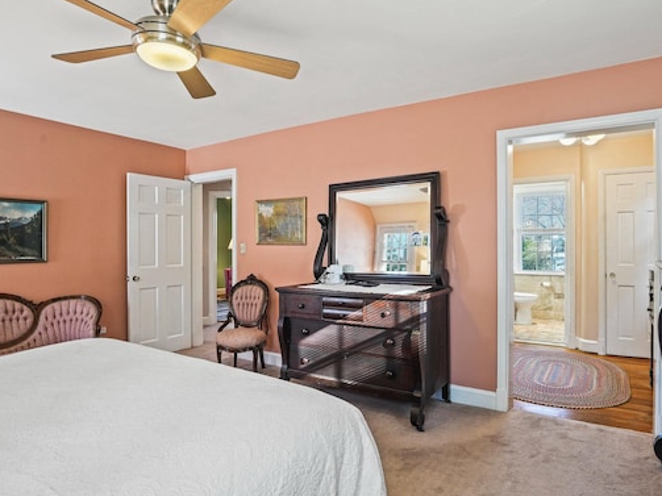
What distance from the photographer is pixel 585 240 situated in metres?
4.44

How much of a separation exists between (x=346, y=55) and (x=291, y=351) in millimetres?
2305

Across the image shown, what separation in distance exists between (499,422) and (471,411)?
0.81 ft

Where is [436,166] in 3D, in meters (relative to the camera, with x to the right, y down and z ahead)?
(0.89, -0.69, 3.21)

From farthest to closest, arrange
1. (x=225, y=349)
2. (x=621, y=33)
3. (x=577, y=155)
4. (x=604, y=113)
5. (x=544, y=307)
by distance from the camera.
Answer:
(x=544, y=307) > (x=577, y=155) > (x=225, y=349) > (x=604, y=113) > (x=621, y=33)

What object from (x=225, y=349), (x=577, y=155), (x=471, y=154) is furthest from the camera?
(x=577, y=155)

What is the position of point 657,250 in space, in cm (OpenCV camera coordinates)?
(214, 2, 236)

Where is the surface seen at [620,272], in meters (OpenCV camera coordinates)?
(3.32, 0.29, 4.15)

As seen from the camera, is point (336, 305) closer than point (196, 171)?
Yes

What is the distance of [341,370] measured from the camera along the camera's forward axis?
3.02 m

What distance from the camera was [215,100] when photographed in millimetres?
3405

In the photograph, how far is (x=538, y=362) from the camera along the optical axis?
13.3 ft

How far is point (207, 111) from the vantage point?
12.0 feet

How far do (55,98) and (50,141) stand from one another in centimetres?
74

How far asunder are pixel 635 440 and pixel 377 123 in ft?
10.2

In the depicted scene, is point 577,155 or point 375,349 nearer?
point 375,349

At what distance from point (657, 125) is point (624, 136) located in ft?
7.23

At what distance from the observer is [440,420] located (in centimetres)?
277

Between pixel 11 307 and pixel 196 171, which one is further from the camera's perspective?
pixel 196 171

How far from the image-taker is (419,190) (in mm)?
3256

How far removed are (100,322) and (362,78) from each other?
3.64 metres

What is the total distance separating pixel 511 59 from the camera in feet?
8.21

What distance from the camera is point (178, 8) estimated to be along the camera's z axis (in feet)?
5.63
